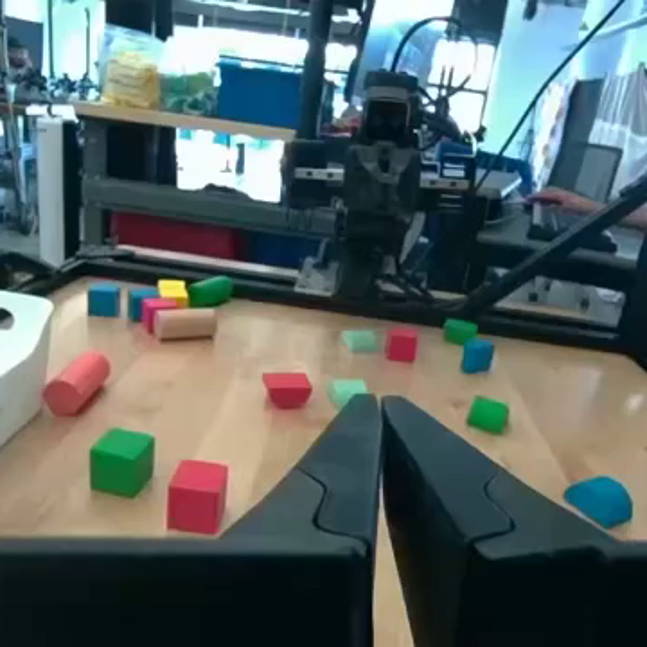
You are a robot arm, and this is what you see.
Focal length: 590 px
Need to know the nearer one: the green cube near [119, 460] or the red cylinder.
The green cube.
What's the range from the camera to the red cube near [198, 495], in inches?
13 inches.
Tell me if the green cube near [119, 460] would slide into a 4 inches opening without touching the sides.
Yes.
Does a 0.9 inches opening suffice to grasp the red cylinder across its width?
No.
From end to end, how long is the red cylinder, in inches?
2 inches.
